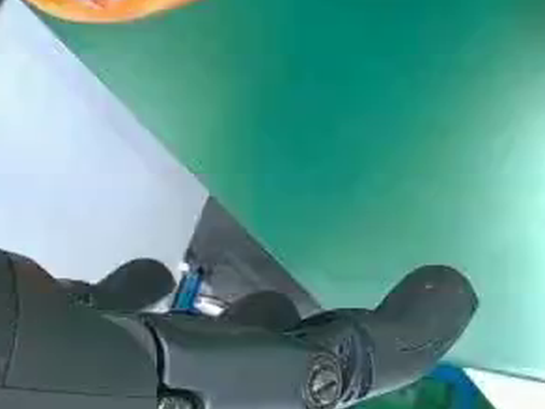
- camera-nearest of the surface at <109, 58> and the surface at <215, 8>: the surface at <215, 8>
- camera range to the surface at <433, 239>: 39.4 cm
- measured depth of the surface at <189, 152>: 39.0 cm
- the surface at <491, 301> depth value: 44.1 cm
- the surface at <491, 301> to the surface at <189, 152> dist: 18.3 cm
